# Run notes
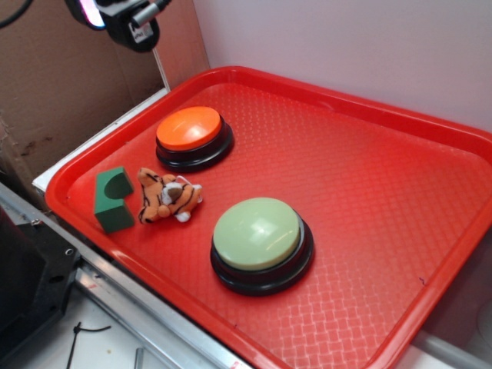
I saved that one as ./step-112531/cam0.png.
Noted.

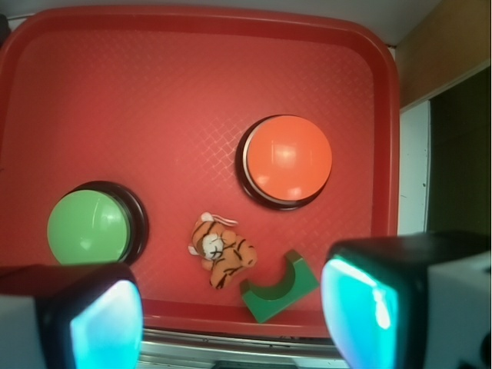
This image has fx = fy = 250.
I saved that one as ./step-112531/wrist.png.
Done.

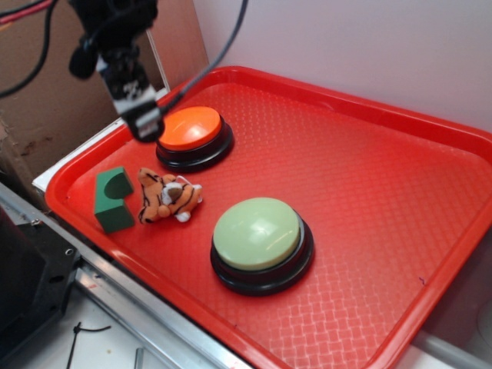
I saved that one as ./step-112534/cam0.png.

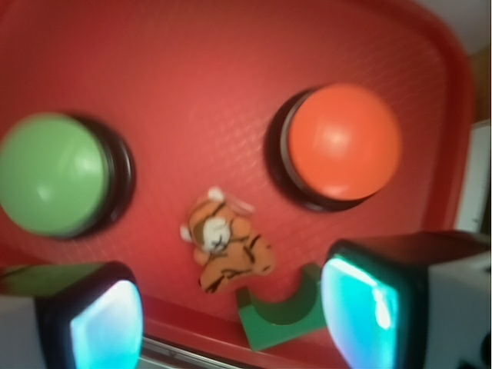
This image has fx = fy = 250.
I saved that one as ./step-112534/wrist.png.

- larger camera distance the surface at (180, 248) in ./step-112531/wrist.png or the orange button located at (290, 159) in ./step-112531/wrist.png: the surface at (180, 248) in ./step-112531/wrist.png
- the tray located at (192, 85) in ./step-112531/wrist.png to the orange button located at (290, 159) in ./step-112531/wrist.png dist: 12.4 cm
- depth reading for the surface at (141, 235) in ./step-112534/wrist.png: 17.5 cm
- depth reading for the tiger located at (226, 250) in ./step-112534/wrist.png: 15.1 cm
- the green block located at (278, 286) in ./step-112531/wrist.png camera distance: 22.6 cm
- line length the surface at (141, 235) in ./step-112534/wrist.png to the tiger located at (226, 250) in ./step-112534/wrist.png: 6.5 cm
